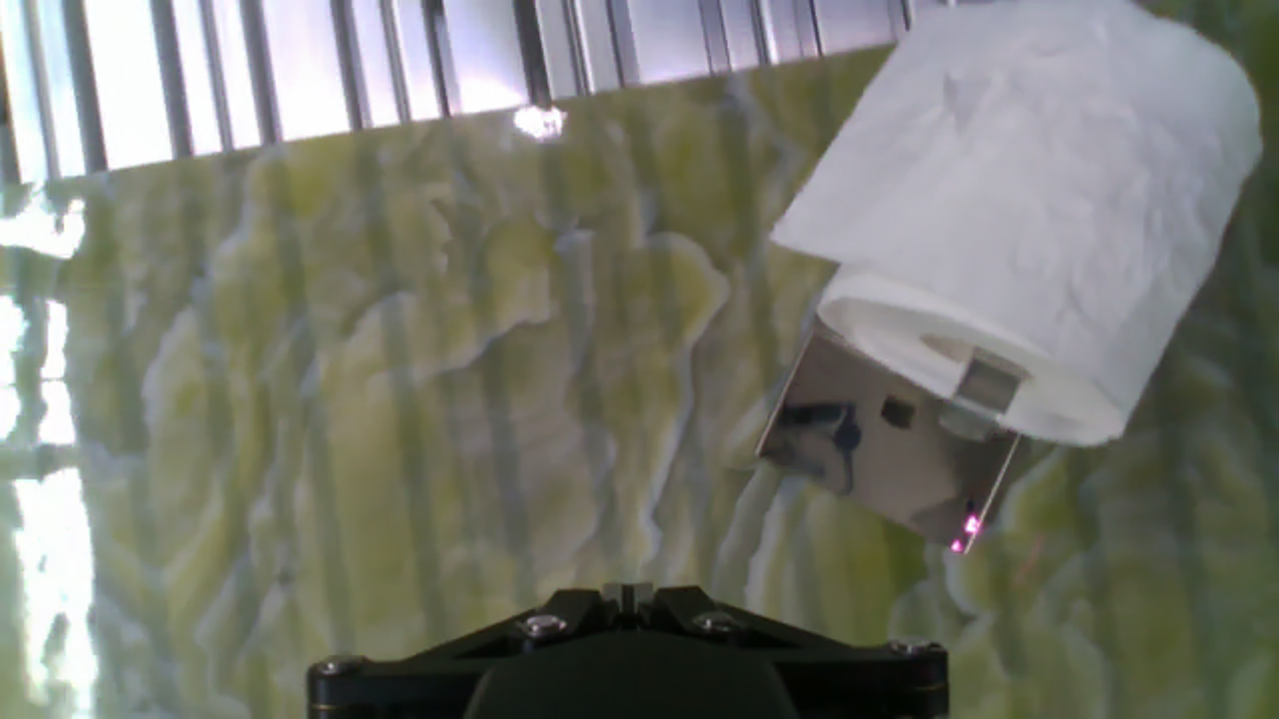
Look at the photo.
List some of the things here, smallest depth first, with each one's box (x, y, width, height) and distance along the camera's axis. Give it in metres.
- white toilet paper roll: [773, 0, 488, 445], 0.274 m
- metal toilet paper holder: [755, 320, 272, 233], 0.383 m

